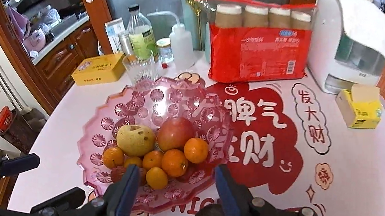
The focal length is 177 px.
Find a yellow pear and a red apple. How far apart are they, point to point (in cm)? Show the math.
Yellow pear: pixel (135, 139), depth ~ 29.4 cm
Red apple: pixel (175, 134), depth ~ 28.7 cm
Difference across the image ~ 6.9 cm
Depth difference = 29.4 - 28.7 = 0.7 cm
Straight-line distance = sqrt(difference across the image**2 + depth difference**2) = sqrt(6.9**2 + 0.7**2) = 6.9 cm
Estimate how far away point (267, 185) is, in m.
0.265
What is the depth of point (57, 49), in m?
1.108
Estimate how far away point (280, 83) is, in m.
0.413
